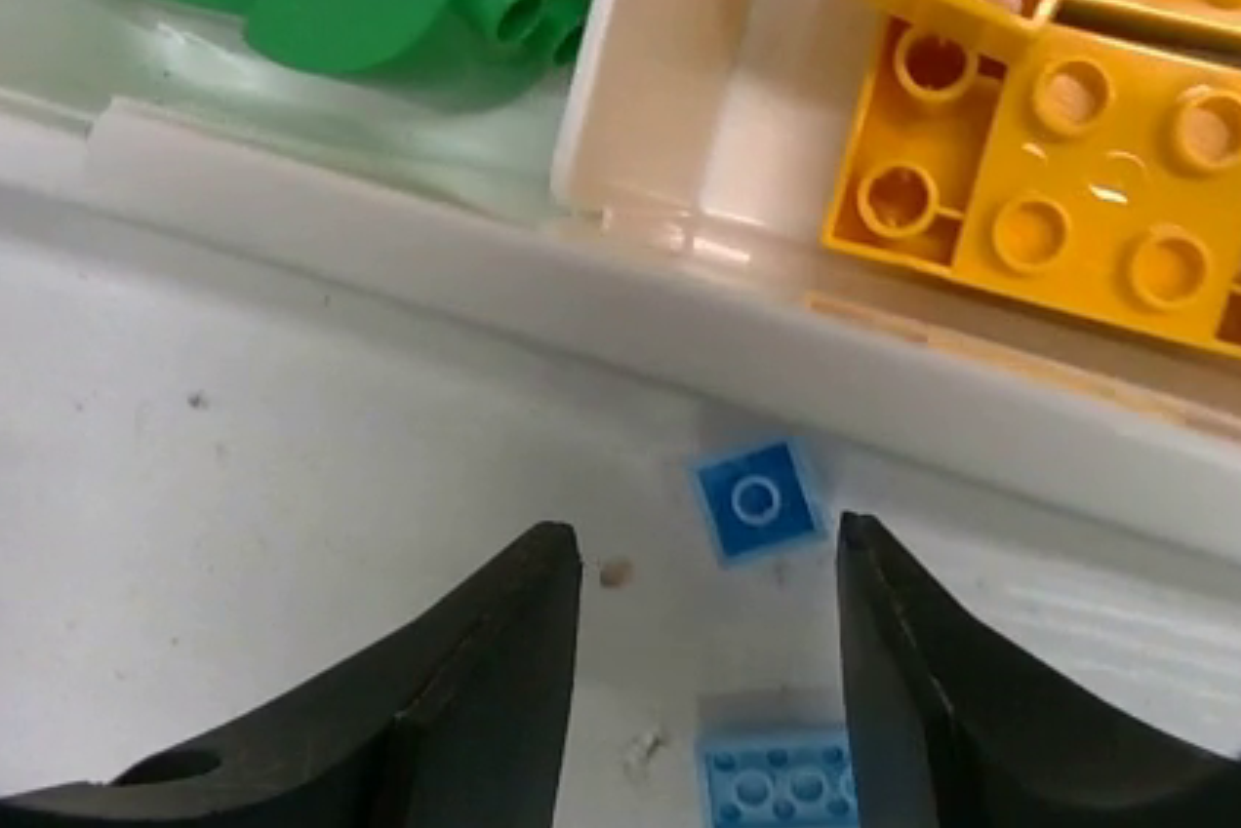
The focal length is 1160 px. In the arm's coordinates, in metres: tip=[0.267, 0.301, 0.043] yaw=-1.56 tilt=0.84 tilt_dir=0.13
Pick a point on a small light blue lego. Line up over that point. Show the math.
Small light blue lego: at (771, 782)
Where the gripper would land: (724, 529)
Error right in the picture: about 0.006 m
Error up in the picture: about -0.037 m
Picture right, in the arm's axes = (cos(yaw), sin(yaw)) = (cos(-1.56), sin(-1.56)) = (0.011, -1.000)
Picture up, in the arm's axes = (-sin(yaw), cos(yaw)) = (1.000, 0.011)
Move = error right * picture right + error up * picture up = 0.006 * (0.011, -1.000) + (-0.037) * (1.000, 0.011) = (-0.037, -0.006) m
Goal = tip + move = (0.267, 0.301) + (-0.037, -0.006) = (0.230, 0.295) m
Distance to move = sqrt((-0.037)^2 + (-0.006)^2) = 0.037 m
Lined up already (within 0.02 m)? 0.037 >= 0.02, so no
